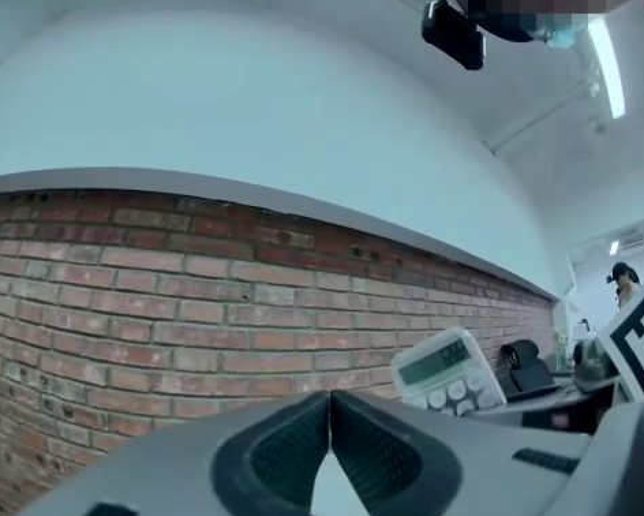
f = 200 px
which one is more distant the point at column 217, row 356 or the calculator at column 446, row 370
The more distant is the point at column 217, row 356.
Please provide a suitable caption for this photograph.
A gripper-mounted camera views an indoor space with its jaws in the foreground.
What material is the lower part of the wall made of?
Reddish brick.
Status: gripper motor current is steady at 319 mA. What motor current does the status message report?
319 mA.
Which of the point at column 187, row 355 or the point at column 382, row 156 is the shorter distance from the camera?
The point at column 187, row 355.
Tell me the distance between the calculator at column 446, row 370 and the point at column 208, row 176. (in m) No need to be exact.
Close to 0.54 meters.
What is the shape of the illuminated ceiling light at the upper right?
The ceiling light is a long, narrow strip.
